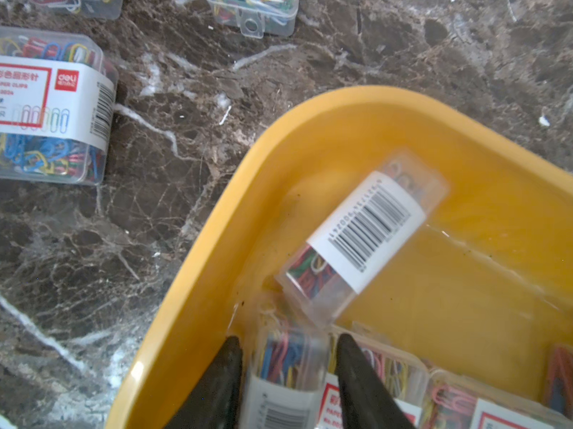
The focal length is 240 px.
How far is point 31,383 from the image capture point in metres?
0.127

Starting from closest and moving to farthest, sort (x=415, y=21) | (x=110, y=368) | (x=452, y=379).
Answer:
(x=452, y=379), (x=110, y=368), (x=415, y=21)

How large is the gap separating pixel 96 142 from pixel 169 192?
0.041 m

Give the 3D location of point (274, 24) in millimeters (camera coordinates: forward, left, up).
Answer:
(138, 7, 102)

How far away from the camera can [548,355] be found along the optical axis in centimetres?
12.9

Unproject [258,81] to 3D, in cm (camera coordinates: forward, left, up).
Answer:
(14.5, 1.7, 7.5)

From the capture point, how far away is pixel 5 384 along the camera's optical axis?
127 millimetres

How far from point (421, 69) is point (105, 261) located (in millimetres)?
214

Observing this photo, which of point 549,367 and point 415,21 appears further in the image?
point 415,21

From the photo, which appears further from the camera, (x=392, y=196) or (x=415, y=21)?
(x=415, y=21)

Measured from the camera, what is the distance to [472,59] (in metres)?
0.150

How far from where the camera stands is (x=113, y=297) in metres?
0.132

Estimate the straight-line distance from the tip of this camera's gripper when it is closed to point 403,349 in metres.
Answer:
0.072

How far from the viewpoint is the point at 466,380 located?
4.30 inches

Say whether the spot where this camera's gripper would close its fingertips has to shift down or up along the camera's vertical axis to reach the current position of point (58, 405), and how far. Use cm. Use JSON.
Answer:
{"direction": "down", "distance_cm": 4.2}

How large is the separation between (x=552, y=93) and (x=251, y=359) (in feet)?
0.741

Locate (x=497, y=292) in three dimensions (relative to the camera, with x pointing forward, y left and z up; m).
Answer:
(0.133, -0.118, -0.041)

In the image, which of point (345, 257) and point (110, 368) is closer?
point (345, 257)

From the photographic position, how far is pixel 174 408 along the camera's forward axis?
3.85 inches

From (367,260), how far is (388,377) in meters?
0.059

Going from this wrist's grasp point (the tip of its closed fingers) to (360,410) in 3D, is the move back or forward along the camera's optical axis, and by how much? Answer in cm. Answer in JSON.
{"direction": "back", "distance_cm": 3.0}

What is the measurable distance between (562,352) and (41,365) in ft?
0.892

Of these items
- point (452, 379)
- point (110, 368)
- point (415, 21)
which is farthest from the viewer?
point (415, 21)

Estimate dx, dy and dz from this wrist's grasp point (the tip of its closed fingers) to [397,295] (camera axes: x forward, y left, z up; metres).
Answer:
(0.036, -0.059, 0.008)

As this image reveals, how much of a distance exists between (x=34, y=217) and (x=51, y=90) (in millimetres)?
66

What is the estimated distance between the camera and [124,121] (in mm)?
141

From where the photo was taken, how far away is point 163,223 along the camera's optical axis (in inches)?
5.35
